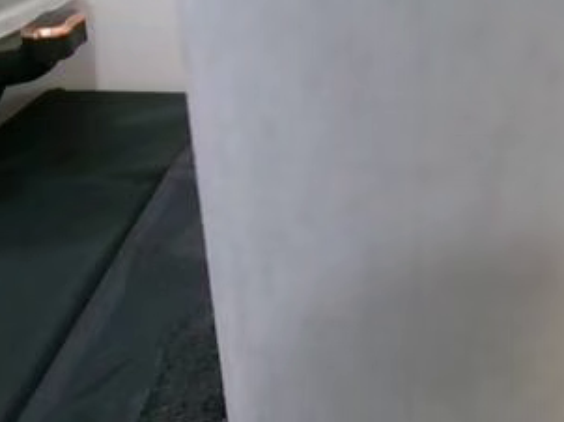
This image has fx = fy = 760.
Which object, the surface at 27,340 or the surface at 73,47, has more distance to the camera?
the surface at 73,47
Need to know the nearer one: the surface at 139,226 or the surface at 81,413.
the surface at 81,413
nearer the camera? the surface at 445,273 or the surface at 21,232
the surface at 445,273
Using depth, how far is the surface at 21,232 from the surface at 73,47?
16.0 cm
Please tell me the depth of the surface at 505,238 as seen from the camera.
5.1 cm
